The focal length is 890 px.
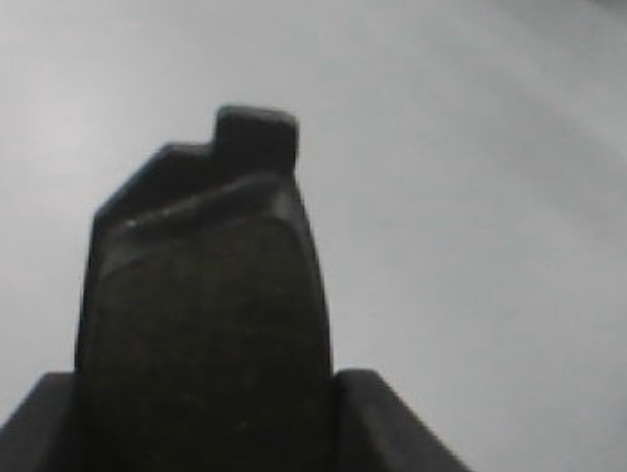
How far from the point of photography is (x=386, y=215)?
165.4 cm

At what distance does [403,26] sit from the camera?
2134 mm

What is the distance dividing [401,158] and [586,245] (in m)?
0.370

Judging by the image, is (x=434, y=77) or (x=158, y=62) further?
(x=434, y=77)

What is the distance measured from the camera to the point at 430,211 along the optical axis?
5.538 ft

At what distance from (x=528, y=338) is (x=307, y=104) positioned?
0.650 m

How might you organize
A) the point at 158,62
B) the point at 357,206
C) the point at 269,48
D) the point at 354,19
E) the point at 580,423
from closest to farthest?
the point at 580,423, the point at 357,206, the point at 158,62, the point at 269,48, the point at 354,19

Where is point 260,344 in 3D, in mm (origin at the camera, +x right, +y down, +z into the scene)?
(-7, 14, 115)

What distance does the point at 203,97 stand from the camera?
1.782 meters

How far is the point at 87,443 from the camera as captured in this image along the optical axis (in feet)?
0.372

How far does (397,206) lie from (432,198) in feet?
0.257

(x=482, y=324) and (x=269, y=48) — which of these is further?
(x=269, y=48)

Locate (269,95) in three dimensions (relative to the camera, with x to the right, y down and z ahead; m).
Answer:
(-0.091, -0.287, 1.816)

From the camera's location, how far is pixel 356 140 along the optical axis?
70.42 inches

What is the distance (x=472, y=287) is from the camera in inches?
61.82

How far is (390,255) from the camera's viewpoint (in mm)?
1581

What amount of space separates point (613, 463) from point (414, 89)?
89.3 cm

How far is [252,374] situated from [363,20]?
2.067 meters

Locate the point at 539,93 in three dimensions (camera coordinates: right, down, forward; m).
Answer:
(0.494, -0.316, 2.046)

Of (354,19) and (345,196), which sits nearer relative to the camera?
(345,196)

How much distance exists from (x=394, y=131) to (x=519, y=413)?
0.659 m

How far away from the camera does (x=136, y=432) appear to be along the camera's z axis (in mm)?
114

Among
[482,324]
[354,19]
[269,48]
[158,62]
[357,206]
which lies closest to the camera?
[482,324]
